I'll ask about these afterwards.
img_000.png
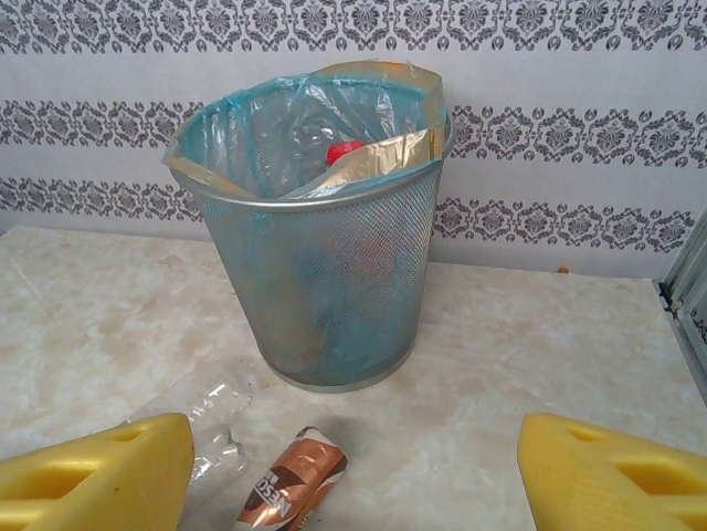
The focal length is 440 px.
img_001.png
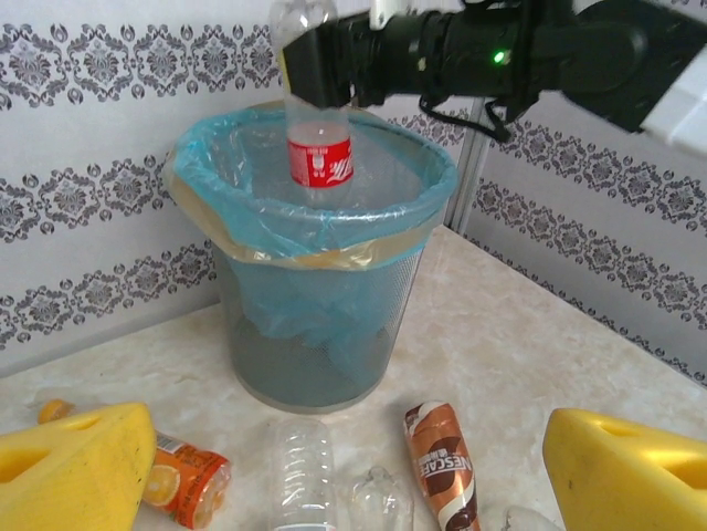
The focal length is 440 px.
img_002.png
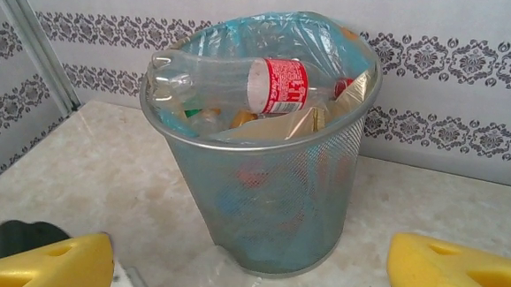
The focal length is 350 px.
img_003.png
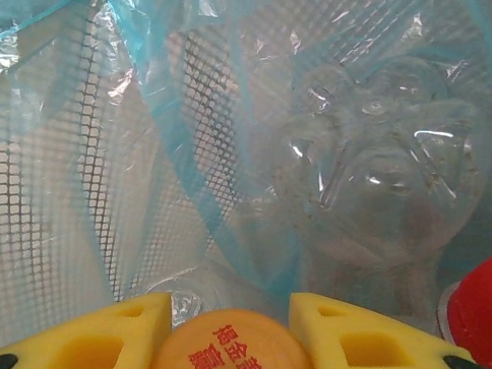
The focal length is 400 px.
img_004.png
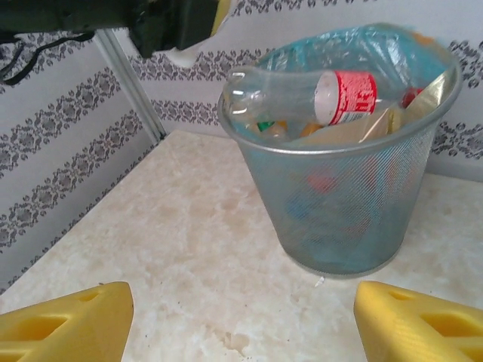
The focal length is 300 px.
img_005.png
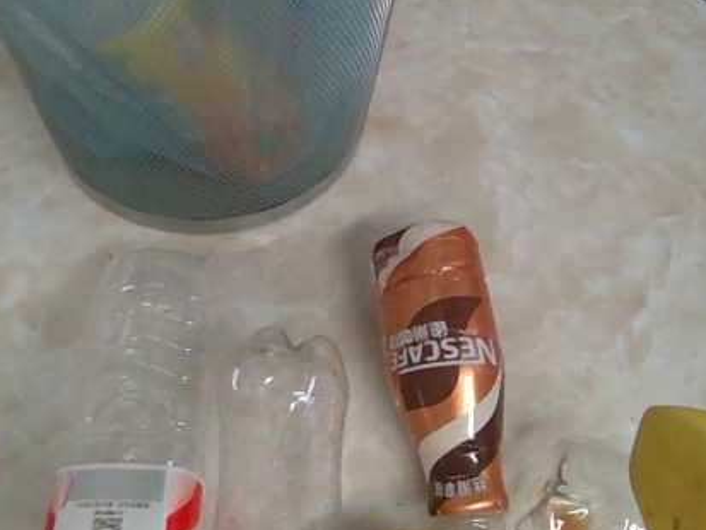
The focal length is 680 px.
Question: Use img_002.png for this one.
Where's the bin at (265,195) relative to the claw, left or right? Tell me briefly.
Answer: Right, judging by the image.

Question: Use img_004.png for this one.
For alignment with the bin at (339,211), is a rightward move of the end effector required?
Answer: yes

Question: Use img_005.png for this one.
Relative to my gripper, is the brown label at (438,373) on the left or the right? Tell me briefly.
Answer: Going by the photo, right.

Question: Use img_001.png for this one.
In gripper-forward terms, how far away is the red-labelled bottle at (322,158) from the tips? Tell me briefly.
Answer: 13.6 inches more.

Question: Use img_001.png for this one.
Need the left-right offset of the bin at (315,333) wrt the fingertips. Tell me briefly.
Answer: Maybe 1.3 inches left.

